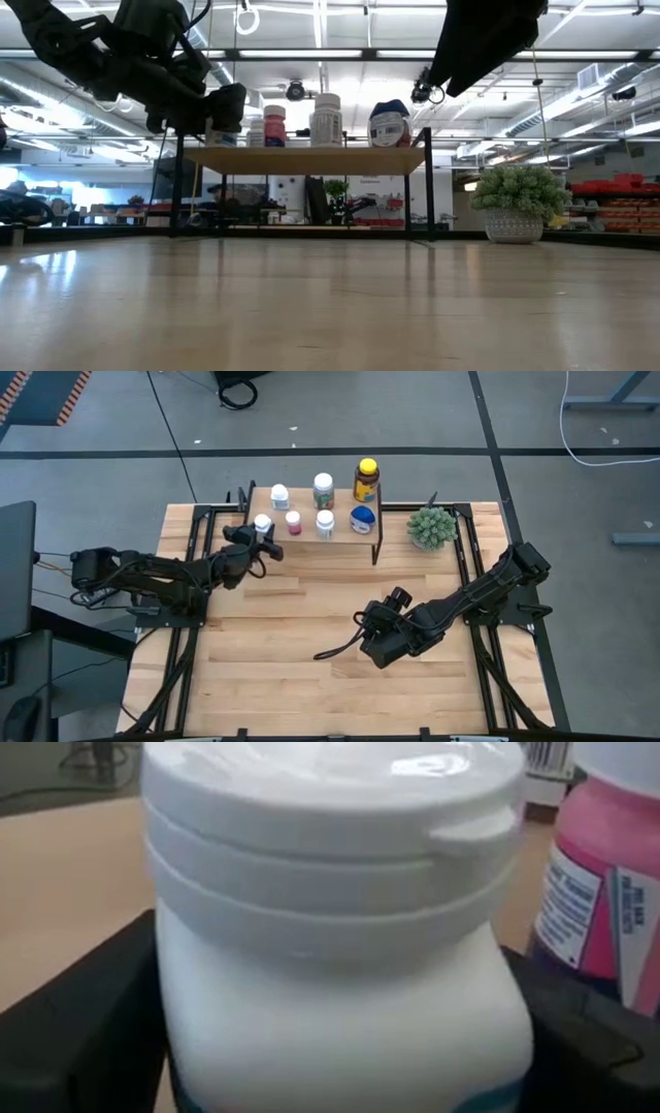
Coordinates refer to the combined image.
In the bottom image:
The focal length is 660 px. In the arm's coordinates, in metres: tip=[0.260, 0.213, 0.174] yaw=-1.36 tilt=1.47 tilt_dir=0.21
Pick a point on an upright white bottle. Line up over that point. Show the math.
Upright white bottle: at (336, 949)
Going straight down, the gripper lands at: (280, 1111)
Offset right in the picture ≈ -0.001 m
Offset up in the picture ≈ -0.040 m, ignoring height (the point only appears above the landing spot because of the viewpoint)
Picture right, in the arm's axes = (cos(yaw), sin(yaw)) = (cos(-1.36), sin(-1.36)) = (0.209, -0.978)
Picture up, in the arm's axes = (-sin(yaw), cos(yaw)) = (0.978, 0.209)
Move = offset right · picture right + offset up · picture up = -0.001 · (0.209, -0.978) + (-0.040) · (0.978, 0.209) = (-0.039, -0.007) m
Target = tip + move = (0.260, 0.213) + (-0.039, -0.007) = (0.221, 0.206) m
Length of the move = √((-0.039)² + (-0.007)²) = 0.040 m
Lined up to begin with (within 0.02 m)? 0.040 ≥ 0.02, so no
